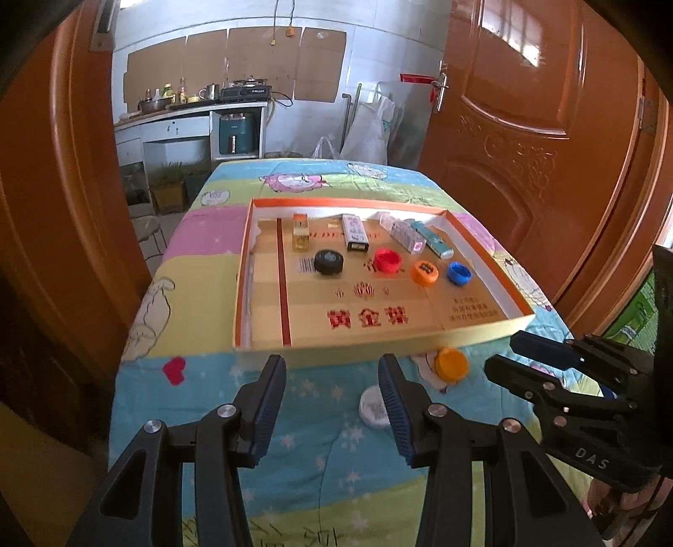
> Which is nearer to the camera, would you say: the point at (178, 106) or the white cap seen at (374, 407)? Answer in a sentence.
Depth-wise, of the point at (178, 106) and the white cap seen at (374, 407), the nearer is the white cap seen at (374, 407).
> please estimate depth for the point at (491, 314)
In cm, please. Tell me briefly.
Measured from the camera, the point at (491, 314) is 26.0cm away.
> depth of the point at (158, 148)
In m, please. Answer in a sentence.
Seen from the camera, the point at (158, 148) lies at a depth of 1.302m.
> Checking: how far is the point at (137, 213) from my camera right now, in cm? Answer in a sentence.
The estimated depth of the point at (137, 213) from the camera is 145.4cm.
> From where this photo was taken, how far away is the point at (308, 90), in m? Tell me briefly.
The point at (308, 90) is at a depth of 1.519m.
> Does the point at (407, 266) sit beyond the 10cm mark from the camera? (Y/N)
Y.
